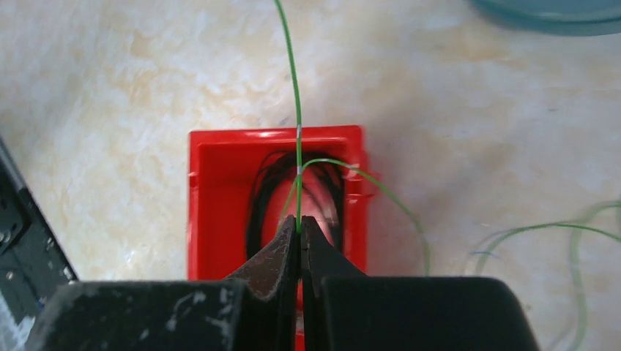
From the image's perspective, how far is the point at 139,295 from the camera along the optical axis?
32mm

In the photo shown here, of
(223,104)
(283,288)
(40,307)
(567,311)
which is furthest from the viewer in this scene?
(40,307)

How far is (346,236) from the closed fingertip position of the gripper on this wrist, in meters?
0.044

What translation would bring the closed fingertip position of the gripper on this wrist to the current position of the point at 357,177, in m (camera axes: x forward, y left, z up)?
(0.029, -0.030, 0.021)

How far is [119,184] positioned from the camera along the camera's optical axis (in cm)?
34.4

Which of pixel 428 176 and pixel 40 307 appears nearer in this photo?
pixel 428 176

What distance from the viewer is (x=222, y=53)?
0.298 metres

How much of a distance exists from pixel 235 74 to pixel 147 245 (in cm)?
20.0

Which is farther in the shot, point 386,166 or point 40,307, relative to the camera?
point 40,307

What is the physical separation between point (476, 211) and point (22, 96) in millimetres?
533

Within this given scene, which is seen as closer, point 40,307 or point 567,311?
point 567,311

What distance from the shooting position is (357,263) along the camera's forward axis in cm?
18.3

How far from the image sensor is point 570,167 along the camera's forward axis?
0.209 m

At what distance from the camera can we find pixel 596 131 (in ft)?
0.668

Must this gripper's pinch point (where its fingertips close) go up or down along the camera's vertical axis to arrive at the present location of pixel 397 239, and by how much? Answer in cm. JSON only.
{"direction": "down", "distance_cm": 2.8}

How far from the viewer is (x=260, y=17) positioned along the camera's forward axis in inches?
11.20

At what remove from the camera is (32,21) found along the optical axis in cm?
39.1

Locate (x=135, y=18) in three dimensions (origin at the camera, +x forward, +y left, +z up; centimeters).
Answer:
(33.4, 18.7, 17.0)

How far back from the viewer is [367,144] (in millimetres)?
253

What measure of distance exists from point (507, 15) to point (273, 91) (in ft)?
0.609

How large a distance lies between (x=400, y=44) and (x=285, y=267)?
0.713 feet

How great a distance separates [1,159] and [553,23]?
2.004 ft

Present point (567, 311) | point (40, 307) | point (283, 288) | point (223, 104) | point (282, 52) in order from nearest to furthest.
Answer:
point (283, 288)
point (567, 311)
point (282, 52)
point (223, 104)
point (40, 307)

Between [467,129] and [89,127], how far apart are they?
0.391 m

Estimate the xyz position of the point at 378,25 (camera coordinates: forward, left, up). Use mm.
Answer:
(249, -54, 120)

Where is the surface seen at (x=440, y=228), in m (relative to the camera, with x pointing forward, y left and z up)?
(0.236, -0.097, -0.038)

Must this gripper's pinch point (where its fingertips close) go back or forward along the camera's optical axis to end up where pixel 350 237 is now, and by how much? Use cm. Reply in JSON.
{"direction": "forward", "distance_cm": 3.1}
